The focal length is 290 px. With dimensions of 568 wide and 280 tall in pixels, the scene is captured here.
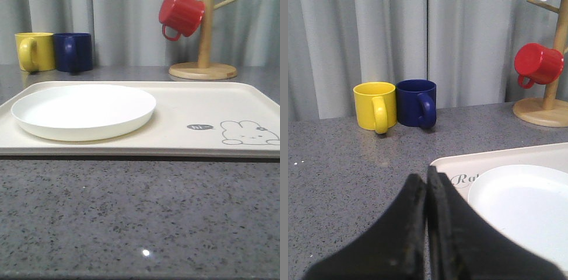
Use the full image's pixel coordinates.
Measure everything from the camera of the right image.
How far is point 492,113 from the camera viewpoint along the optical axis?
678mm

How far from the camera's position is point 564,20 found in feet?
1.837

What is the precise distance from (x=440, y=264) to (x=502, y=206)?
33.0cm

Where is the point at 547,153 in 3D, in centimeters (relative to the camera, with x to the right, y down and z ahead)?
(21.1, 2.4, 51.2)

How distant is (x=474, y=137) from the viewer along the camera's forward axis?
577mm

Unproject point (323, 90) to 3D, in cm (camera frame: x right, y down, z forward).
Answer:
(-23.3, -11.1, 63.3)

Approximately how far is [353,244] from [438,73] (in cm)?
61.8

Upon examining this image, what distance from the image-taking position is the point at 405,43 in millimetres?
625

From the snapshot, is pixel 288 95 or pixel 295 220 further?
pixel 288 95

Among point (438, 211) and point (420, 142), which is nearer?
point (438, 211)

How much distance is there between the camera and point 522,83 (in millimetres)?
601

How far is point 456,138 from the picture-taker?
0.573 meters

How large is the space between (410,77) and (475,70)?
6.15 inches

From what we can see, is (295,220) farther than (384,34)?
No

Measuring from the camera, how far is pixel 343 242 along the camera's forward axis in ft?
1.148

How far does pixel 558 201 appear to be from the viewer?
1.322 ft

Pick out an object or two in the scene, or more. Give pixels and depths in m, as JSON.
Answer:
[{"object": "plate", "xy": [542, 213], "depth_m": 0.383}]

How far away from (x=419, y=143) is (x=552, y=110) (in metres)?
0.328
